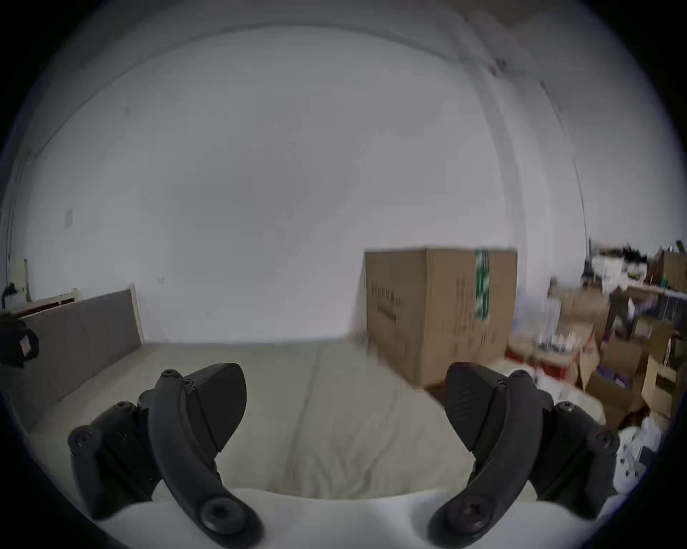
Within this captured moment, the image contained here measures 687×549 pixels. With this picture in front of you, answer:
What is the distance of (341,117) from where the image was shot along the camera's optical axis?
3.502 feet

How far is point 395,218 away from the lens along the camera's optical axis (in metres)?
1.215

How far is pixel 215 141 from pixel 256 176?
0.401 m

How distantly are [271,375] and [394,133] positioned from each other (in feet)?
5.229

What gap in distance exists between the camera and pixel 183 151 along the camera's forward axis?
859 mm

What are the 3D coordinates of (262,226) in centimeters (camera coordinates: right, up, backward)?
(-44.7, 26.5, -104.2)

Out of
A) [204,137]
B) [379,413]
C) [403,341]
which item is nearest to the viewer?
[379,413]

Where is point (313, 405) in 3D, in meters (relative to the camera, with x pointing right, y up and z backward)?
(-0.097, -0.428, -0.577)

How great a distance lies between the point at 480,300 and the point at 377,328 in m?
0.533

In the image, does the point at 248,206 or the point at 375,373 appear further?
the point at 248,206

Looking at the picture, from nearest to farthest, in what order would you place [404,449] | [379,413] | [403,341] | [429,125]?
[404,449], [379,413], [403,341], [429,125]

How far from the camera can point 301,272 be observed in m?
1.114

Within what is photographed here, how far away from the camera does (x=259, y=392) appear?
62.4cm

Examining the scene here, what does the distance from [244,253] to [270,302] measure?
305mm

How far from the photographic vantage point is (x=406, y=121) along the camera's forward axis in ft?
3.816

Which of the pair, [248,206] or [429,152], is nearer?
[248,206]

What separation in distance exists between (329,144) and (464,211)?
1101mm

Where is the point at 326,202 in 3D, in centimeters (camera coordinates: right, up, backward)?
(-9.7, 41.2, -111.2)

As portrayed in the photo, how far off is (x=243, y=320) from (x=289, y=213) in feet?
2.160

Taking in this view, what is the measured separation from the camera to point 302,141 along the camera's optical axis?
1.039 m

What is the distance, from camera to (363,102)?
108.0cm

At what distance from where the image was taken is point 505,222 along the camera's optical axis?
148.4cm
